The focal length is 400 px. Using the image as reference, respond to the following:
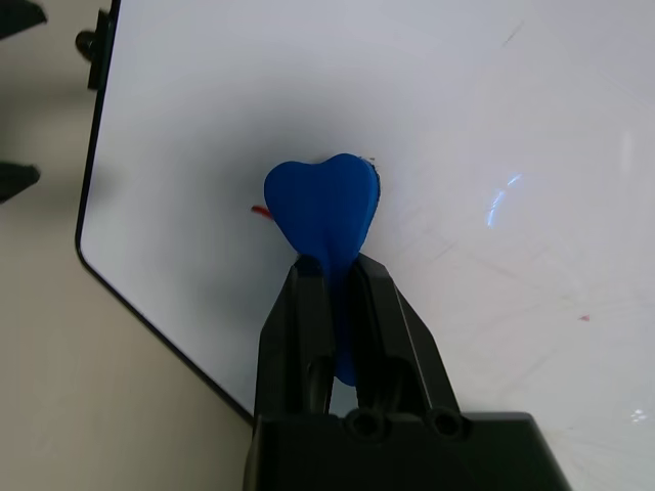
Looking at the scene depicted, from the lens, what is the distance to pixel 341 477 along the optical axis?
58 mm

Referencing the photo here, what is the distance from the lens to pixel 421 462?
0.06m

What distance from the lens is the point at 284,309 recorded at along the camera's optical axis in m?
0.10

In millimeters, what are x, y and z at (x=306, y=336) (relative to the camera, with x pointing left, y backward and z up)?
(3, -87, -20)

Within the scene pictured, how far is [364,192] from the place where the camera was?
12.1 centimetres

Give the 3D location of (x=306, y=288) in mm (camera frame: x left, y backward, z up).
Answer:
(4, -102, -11)

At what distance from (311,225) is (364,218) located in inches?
0.65

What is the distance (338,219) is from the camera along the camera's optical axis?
0.12m

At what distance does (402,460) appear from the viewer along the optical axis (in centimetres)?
6.1

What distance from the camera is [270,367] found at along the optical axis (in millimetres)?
85

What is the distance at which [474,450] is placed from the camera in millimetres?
63

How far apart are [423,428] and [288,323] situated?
41 millimetres

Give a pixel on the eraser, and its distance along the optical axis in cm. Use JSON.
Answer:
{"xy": [324, 205], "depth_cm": 12.4}
